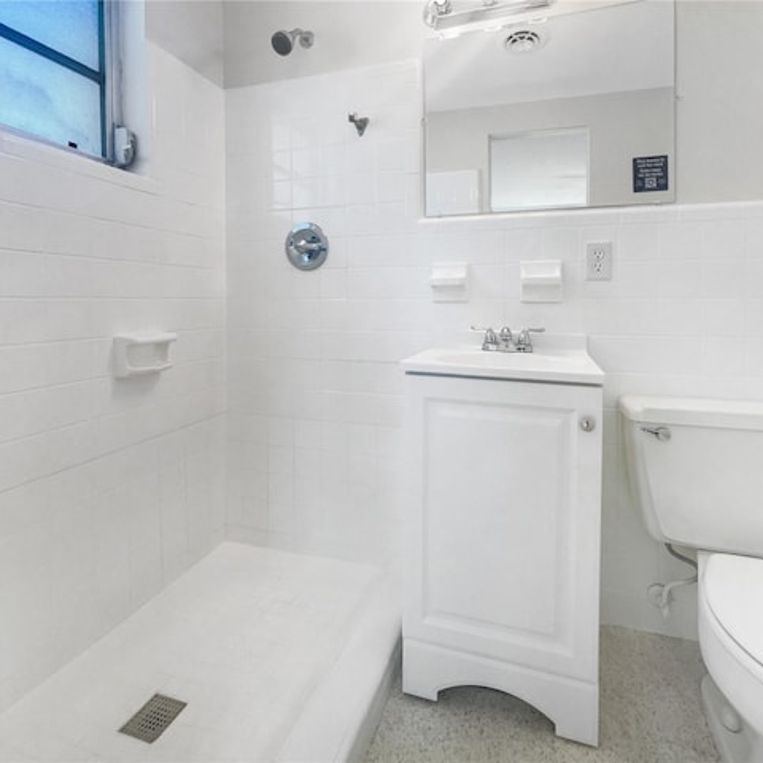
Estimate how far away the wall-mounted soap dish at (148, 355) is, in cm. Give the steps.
Endpoints: (111, 355), (170, 355)
True size ≈ 18.6 cm
Size in the image = 170 − 111 = 59 px
Focal length ≈ 480 px
Depth = focal length × true size ÷ size in the image = 480 × 18.6 ÷ 59 = 151.3 cm
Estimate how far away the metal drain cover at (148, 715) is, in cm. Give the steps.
Endpoints: (118, 732), (186, 703)
True size ≈ 17.9 cm
Size in the image = √((186 − 118)² + (732 − 703)²) = 74 px
Depth = focal length × true size ÷ size in the image = 480 × 17.9 ÷ 74 = 116.1 cm
